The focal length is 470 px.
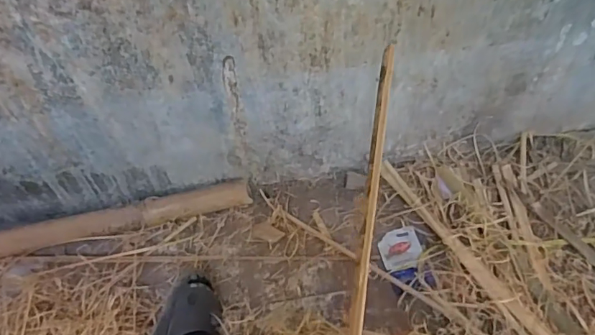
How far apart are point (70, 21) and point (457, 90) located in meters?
0.781

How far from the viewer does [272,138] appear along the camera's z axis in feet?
3.550

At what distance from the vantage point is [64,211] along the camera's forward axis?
116.0cm

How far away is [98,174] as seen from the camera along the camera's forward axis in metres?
1.083

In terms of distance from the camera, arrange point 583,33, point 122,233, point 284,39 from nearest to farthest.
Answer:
point 284,39 < point 583,33 < point 122,233

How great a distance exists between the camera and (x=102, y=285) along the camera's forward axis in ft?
3.333

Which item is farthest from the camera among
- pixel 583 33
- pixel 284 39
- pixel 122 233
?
pixel 122 233

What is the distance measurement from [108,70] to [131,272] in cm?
44.6

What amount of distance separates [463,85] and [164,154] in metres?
0.680

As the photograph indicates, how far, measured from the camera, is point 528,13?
0.925 metres

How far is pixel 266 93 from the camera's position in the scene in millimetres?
973

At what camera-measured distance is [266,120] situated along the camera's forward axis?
1034 mm

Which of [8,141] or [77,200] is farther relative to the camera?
[77,200]

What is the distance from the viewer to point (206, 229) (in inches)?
44.57

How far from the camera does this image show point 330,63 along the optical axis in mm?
942

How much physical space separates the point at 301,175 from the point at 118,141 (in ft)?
1.444

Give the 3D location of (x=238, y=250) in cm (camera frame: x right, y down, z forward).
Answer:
(-13.6, 19.1, 109.2)

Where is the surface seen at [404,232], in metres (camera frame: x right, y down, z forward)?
(0.245, 0.148, 1.082)

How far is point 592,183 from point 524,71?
1.113 feet

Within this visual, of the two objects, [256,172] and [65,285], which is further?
[256,172]

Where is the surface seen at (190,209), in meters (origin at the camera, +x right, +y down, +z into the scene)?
(-0.258, 0.101, 1.141)

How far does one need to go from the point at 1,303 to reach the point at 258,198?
0.593 metres
